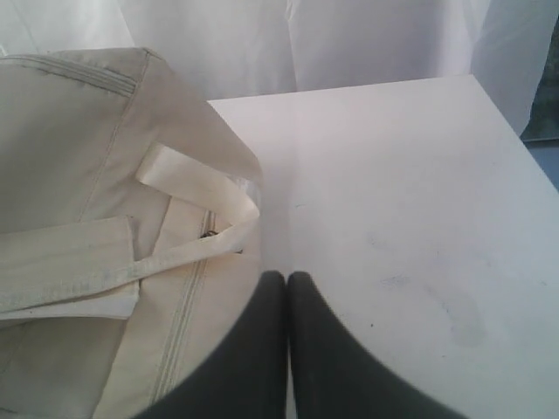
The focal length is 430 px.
Q1. left or right: which way must the bag located at (125, 174) be moved to line up with the gripper? Return JSON.
A1. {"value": "right"}

Q2. gripper needs to avoid the pale webbing strap located at (168, 170) — move left or right? Return JSON.
A2. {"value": "right"}

Q3. Tell me: right or left, which direction moves the gripper toward the zipper located at (106, 78)? Return JSON.
A3. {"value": "left"}

Q4. Approaching the zipper located at (106, 78): gripper up or down in frame? Return JSON.
A4. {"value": "up"}

Q5. For the bag located at (125, 174) to reach the zipper located at (106, 78), which vertical direction in the image does it need to move? Return JSON.
A5. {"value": "up"}

Q6. The pale webbing strap located at (168, 170) won't move. To reach it, does the zipper located at (106, 78) go up or down in the image? Return JSON.
A6. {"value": "down"}

